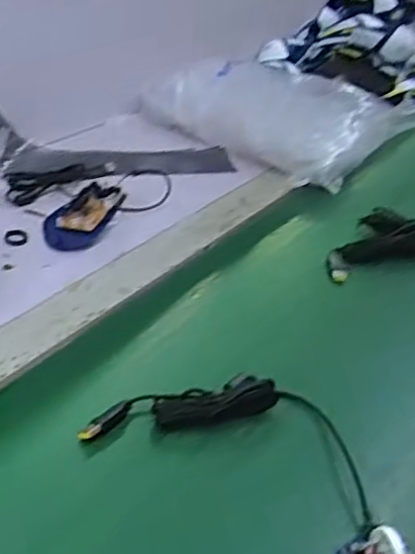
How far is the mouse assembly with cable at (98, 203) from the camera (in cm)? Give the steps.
Endpoints: (8, 201), (168, 177)
Actual span: about 18.5 cm
Apparent span = sqrt((168 - 8)^2 + (201 - 177)^2) = 162 px
Focal length: about 690 px
Distance = focal length * actual span / apparent span = 690 * 18.5 / 162 = 78.8 cm
